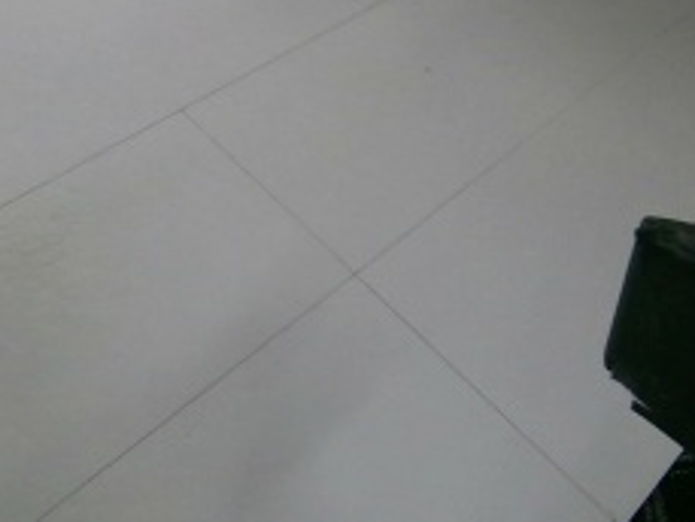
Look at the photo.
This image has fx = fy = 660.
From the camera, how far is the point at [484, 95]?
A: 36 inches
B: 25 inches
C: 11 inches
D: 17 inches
C
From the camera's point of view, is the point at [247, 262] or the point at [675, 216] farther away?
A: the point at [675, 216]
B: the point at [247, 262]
A
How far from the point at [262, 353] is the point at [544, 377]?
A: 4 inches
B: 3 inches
A
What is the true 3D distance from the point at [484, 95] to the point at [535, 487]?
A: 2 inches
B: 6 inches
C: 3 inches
B
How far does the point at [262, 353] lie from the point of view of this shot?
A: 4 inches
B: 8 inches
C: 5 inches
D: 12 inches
B
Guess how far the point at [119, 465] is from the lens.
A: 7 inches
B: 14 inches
A
